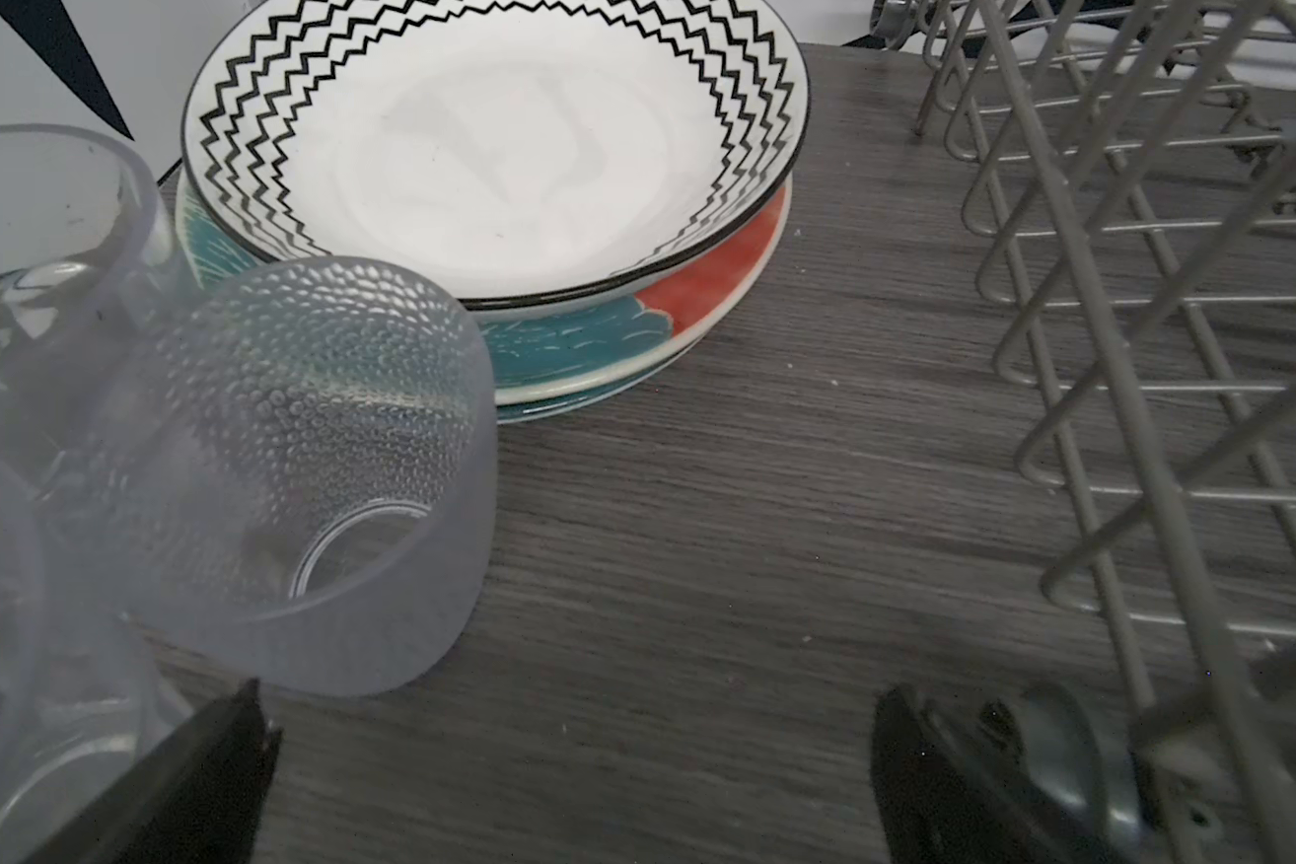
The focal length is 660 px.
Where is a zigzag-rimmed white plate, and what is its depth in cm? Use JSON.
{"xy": [493, 119], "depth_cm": 26.7}
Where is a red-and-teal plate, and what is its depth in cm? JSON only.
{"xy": [711, 286], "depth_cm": 18.0}
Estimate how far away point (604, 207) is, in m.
0.237
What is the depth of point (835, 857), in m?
0.140
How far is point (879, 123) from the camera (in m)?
0.318
